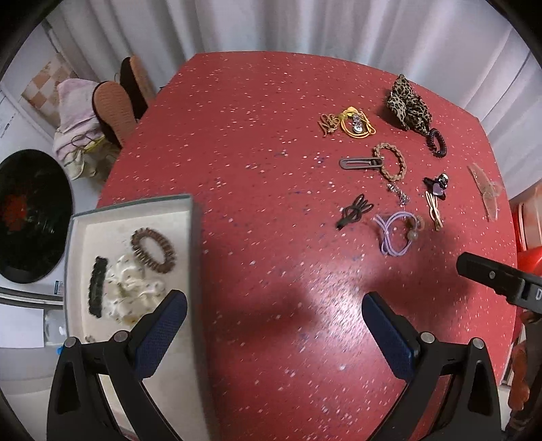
Q1. Please report the distance between the lens and the white scrunchie at (x=129, y=293). I need it in centimeters. A rough figure will do.
A1. Approximately 17 centimeters.

Q2. Let me know whether pixel (x=118, y=296) is farther from the camera than 10 centimeters.
A2. yes

Q3. Say the depth of the leopard scrunchie at (x=408, y=104). I need it in centimeters. A rough figure will do.
A3. It's roughly 25 centimeters from the lens.

Q4. which one is more distant the grey box at (x=195, y=243) or the red speckled table at (x=254, y=135)
A4. The farther one is the red speckled table.

Q5. Find the distance between pixel (x=249, y=150) and the camera. I need it in centimeters. A rough figure will do.
A5. About 26 centimeters.

